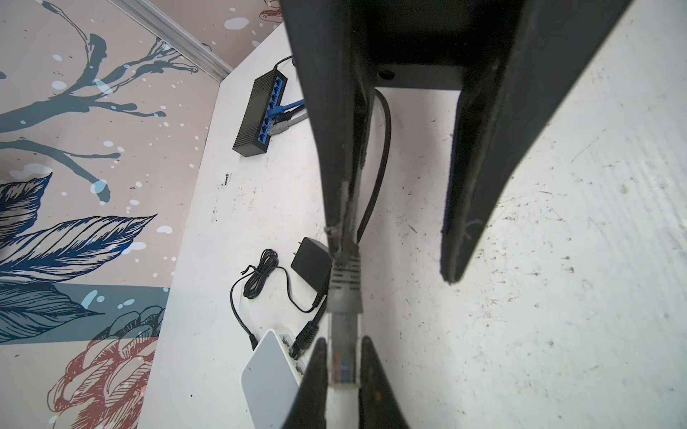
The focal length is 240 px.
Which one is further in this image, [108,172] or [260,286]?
[108,172]

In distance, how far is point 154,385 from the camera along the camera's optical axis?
15.83 inches

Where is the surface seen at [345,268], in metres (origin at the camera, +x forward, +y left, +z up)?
(0.092, -0.001, -0.021)

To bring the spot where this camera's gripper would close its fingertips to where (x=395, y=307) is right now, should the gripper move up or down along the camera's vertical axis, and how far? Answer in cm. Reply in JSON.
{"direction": "down", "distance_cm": 2.5}

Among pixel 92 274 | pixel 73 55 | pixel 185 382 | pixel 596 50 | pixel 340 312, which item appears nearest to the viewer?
pixel 596 50

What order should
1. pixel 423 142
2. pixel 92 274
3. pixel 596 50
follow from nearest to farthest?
pixel 596 50
pixel 423 142
pixel 92 274

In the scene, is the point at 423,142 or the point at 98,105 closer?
the point at 423,142

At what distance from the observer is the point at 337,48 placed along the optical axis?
0.203 feet

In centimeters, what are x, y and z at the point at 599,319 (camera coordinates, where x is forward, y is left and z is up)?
(13.3, -14.2, -5.7)

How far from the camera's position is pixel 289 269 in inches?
11.40

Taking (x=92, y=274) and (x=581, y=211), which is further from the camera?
(x=92, y=274)

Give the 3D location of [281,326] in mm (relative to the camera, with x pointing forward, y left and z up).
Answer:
(271, 68, -124)

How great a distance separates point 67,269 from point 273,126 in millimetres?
419

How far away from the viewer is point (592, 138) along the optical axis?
0.16 metres

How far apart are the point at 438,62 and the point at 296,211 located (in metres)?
0.25

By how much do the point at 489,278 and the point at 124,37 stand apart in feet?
2.70

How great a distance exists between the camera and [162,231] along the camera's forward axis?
53.0cm

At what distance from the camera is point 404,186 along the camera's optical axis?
23.0 centimetres

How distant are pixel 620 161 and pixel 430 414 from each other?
19.3 cm

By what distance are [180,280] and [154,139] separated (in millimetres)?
321

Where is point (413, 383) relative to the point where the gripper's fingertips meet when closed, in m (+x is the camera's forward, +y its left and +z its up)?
(0.083, -0.053, -0.069)

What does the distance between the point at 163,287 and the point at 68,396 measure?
0.605 feet

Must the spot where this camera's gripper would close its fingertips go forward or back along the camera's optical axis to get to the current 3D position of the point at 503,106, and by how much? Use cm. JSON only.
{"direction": "back", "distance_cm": 3.7}

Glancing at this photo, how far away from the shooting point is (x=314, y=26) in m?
0.06

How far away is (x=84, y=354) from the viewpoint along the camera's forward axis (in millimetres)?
403

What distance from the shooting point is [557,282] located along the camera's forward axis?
147mm

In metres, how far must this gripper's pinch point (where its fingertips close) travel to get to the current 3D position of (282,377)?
0.17
